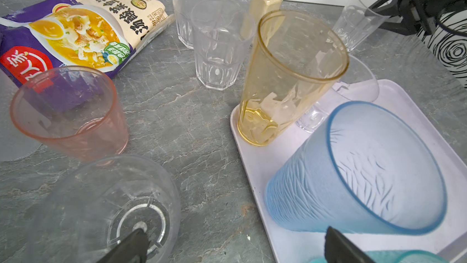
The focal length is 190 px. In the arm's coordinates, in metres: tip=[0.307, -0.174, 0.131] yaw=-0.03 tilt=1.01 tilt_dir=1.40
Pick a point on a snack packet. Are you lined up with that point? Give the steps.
Snack packet: at (87, 27)
Going straight down, the gripper lands at: (209, 243)
Error right in the picture ≈ -0.195 m
Error up in the picture ≈ 0.256 m
Picture right, in the arm's axes = (cos(yaw), sin(yaw)) = (cos(-0.03), sin(-0.03)) = (1.000, -0.030)
Picture up, in the arm's axes = (-sin(yaw), cos(yaw)) = (0.030, 1.000)
Move = error right * picture right + error up * picture up = -0.195 * (1.000, -0.030) + 0.256 * (0.030, 1.000) = (-0.187, 0.262) m
Goal = tip + move = (0.307, -0.174) + (-0.187, 0.262) = (0.120, 0.088) m
Distance to move = sqrt((-0.187)^2 + 0.262^2) = 0.322 m
Lined up (within 0.02 m)? 0.322 >= 0.02, so no
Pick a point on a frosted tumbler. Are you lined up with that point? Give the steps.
Frosted tumbler: at (361, 180)
Going straight down, the gripper lands at: (209, 243)
Error right in the picture ≈ 0.131 m
Error up in the picture ≈ 0.045 m
Picture right, in the arm's axes = (cos(yaw), sin(yaw)) = (cos(-0.03), sin(-0.03)) = (1.000, -0.030)
Picture up, in the arm's axes = (-sin(yaw), cos(yaw)) = (0.030, 1.000)
Move = error right * picture right + error up * picture up = 0.131 * (1.000, -0.030) + 0.045 * (0.030, 1.000) = (0.132, 0.041) m
Goal = tip + move = (0.307, -0.174) + (0.132, 0.041) = (0.439, -0.133) m
Distance to move = sqrt(0.132^2 + 0.041^2) = 0.138 m
Lined up (within 0.02 m)? 0.138 >= 0.02, so no
